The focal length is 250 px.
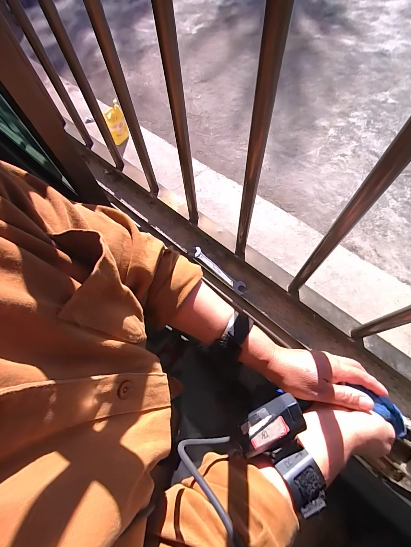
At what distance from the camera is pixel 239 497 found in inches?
8.59

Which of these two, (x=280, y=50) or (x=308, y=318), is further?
(x=308, y=318)

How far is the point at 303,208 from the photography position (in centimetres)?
210.4

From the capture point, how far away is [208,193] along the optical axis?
1867mm

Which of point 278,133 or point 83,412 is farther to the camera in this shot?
point 278,133

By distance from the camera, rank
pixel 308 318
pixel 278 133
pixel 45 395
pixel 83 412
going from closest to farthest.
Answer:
pixel 45 395 < pixel 83 412 < pixel 308 318 < pixel 278 133

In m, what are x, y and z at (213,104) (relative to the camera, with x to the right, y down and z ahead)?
(0.078, -1.608, 2.384)

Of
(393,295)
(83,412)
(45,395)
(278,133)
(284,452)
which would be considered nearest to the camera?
(45,395)

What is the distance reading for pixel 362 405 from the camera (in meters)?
0.280

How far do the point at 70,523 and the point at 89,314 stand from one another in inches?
4.47

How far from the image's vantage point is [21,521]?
0.112 metres

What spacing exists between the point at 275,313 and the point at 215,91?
2.609 meters

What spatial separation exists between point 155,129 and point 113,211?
2616 mm

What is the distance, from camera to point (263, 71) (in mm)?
215

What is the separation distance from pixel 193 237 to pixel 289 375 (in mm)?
336

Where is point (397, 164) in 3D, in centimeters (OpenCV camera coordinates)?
(14.5, -8.2, 18.9)

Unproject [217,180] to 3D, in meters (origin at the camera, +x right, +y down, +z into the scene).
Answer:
(0.090, -0.691, 1.865)

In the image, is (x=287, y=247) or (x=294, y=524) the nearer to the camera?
(x=294, y=524)

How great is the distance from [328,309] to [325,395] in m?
0.182

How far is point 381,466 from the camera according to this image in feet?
1.139

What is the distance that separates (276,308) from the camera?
468 mm

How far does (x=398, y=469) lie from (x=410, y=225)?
2.365 m

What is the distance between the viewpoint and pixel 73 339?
17.5cm
